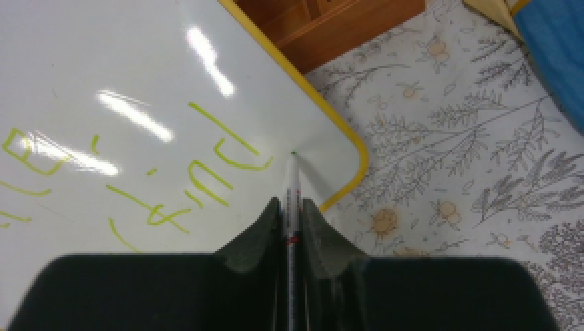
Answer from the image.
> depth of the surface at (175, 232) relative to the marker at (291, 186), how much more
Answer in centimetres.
Depth difference is 8.2 cm.
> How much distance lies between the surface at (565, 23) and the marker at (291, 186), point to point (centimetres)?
roughly 19.6 cm
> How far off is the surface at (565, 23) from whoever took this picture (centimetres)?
Its depth is about 18.0 cm.
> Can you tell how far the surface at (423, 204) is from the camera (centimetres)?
21.7 cm, roughly.
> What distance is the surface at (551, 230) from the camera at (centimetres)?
Close to 17.8 cm.
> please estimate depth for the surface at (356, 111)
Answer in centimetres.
26.2 cm.
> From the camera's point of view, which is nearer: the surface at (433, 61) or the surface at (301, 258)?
It looks like the surface at (301, 258) is nearer.
